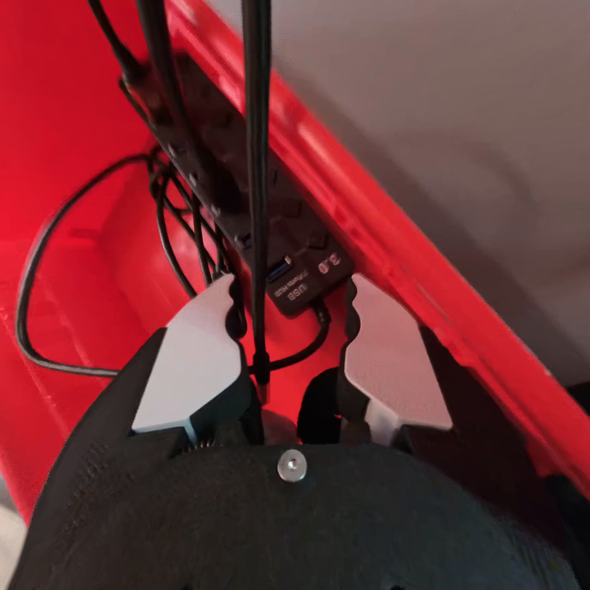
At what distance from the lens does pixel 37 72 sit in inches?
5.23

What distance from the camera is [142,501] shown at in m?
0.045

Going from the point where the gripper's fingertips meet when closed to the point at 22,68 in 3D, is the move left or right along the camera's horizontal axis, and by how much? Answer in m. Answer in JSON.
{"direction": "left", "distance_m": 0.141}

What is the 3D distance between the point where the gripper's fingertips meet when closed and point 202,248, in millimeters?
66

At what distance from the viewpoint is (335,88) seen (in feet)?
0.452

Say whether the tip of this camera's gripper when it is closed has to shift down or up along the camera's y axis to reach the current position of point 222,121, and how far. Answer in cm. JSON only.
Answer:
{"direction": "up", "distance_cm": 7.8}

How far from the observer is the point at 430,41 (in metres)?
0.118

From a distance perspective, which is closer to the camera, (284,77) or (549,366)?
(549,366)

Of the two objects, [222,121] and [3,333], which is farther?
[3,333]

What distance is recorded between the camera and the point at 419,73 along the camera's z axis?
4.77 inches

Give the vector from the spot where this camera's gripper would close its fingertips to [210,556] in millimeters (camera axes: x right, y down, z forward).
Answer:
(-13, 51, -105)

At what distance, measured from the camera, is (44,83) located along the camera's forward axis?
0.450 feet

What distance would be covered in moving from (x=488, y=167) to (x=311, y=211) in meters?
0.084

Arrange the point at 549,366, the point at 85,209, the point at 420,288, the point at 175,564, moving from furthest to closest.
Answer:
the point at 85,209, the point at 549,366, the point at 420,288, the point at 175,564

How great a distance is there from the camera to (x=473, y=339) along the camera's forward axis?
6.8 centimetres

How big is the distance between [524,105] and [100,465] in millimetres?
193

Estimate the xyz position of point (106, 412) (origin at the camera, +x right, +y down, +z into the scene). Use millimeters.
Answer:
(-48, 30, 63)

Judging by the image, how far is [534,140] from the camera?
0.354 ft

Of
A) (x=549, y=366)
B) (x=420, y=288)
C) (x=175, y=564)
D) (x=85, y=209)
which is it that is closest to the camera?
(x=175, y=564)

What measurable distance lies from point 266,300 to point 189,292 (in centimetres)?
5.1

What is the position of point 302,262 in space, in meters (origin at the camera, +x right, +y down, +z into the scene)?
(0.004, -0.016, 0.125)

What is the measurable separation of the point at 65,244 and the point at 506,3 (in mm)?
320

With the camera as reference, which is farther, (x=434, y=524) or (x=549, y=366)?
(x=549, y=366)

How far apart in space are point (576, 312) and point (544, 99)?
9.3cm

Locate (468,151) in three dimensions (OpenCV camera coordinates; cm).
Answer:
(8.3, -6.8, 11.8)

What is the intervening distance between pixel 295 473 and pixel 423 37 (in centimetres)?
18.5

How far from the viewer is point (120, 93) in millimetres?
159
